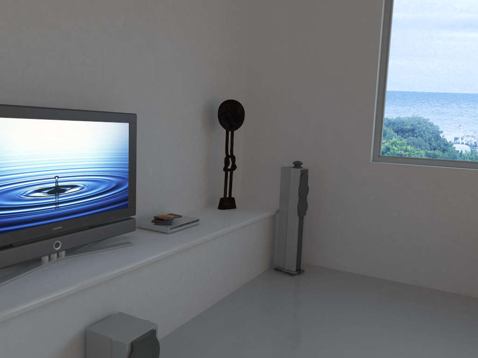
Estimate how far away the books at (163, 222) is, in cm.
339.7
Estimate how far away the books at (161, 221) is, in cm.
339.6
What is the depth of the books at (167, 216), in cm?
343.6
